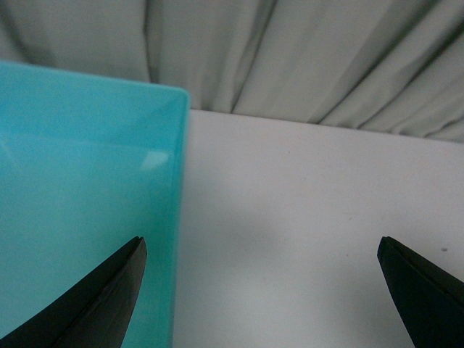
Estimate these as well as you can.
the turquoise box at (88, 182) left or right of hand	left
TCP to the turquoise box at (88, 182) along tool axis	216 mm
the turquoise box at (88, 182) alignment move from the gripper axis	left 179 mm and down 106 mm
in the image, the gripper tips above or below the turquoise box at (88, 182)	below
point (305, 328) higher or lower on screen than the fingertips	lower
